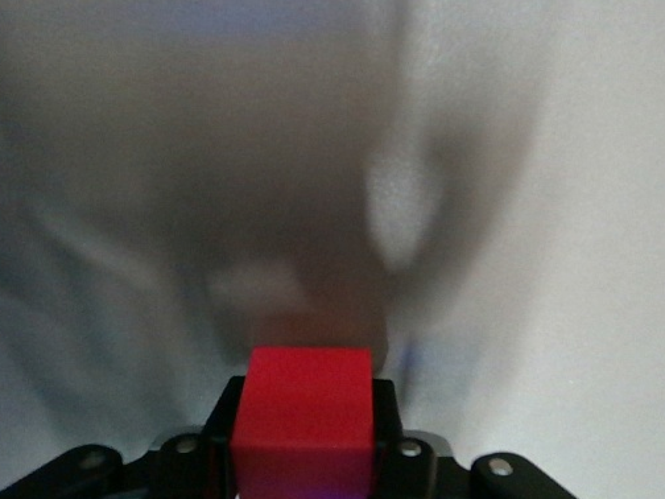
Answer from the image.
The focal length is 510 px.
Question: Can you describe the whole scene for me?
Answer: A bright red block sits at the bottom centre between black gripper parts fitted with metal screws. Behind it is a pale, slightly shiny surface with blurry dark shadows or reflections spread across it.

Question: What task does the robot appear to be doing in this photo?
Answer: Gripping or picking up a block

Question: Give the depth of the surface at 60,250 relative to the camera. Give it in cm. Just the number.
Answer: 12.5

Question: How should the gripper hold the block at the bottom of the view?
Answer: Close on two opposite flat sides with even, moderate pressure so that it doesn't twist or slip.

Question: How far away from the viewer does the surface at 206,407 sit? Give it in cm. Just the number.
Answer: 16.7

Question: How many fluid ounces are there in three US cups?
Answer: Three US cups hold 24 US fluid ounces.

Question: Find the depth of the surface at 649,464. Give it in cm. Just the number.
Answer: 20.3

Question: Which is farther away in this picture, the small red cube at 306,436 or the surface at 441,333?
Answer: surface at 441,333

